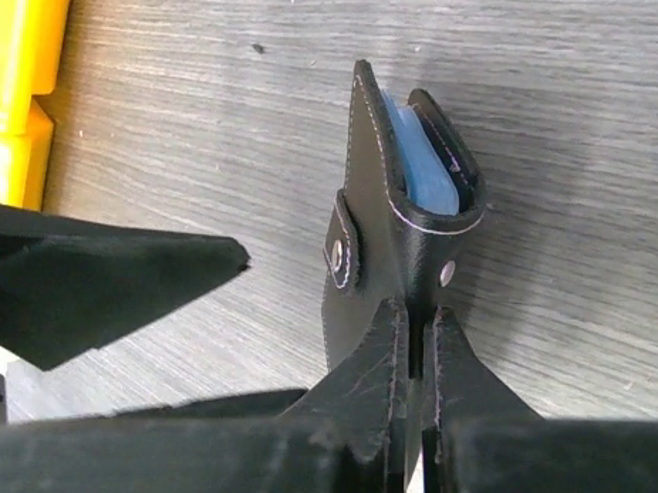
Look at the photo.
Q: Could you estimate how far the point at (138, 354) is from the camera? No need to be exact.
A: ~38 cm.
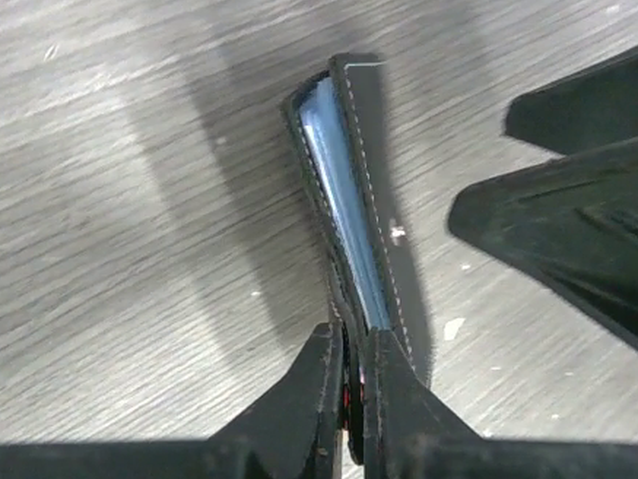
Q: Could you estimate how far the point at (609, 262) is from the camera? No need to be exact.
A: ~15 cm.
